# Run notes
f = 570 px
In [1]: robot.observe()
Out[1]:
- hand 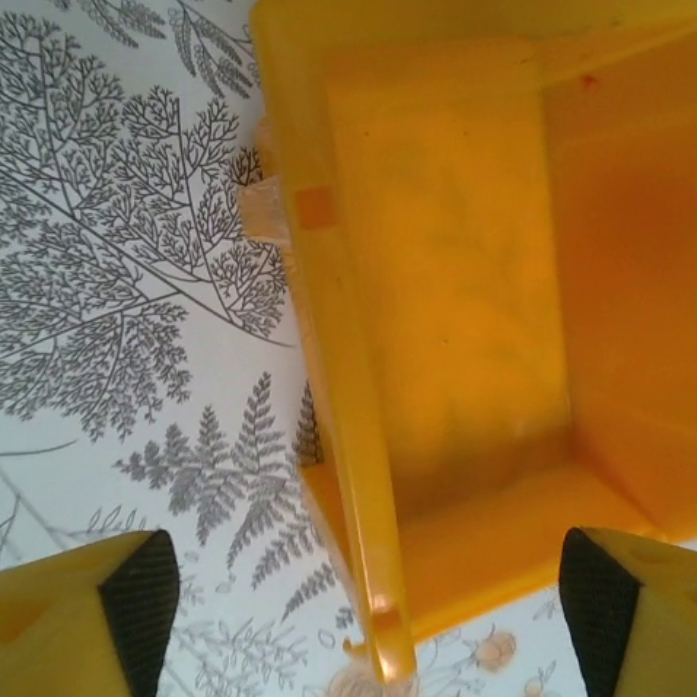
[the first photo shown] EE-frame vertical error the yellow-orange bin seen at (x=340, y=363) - up 2 cm
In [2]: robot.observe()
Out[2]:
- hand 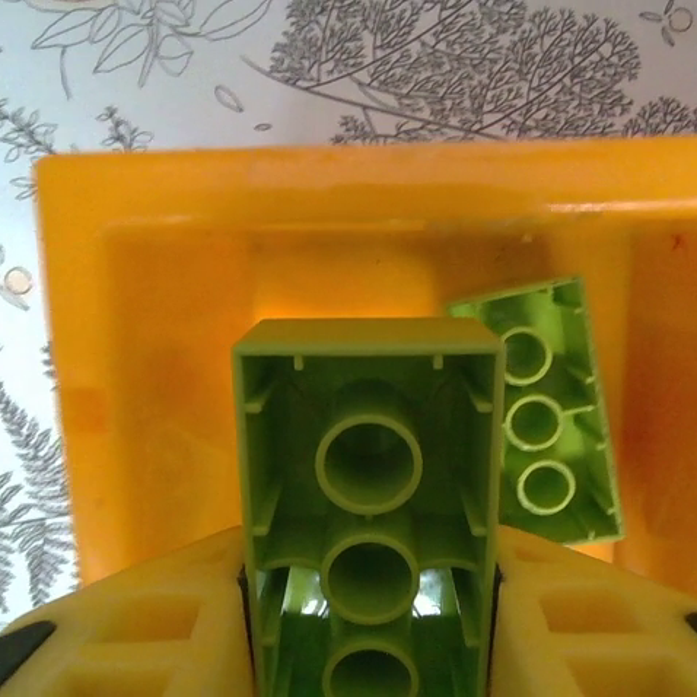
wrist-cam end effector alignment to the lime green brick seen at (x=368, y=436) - left 0 cm, up 2 cm
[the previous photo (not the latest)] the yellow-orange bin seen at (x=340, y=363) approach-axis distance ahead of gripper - 3 cm
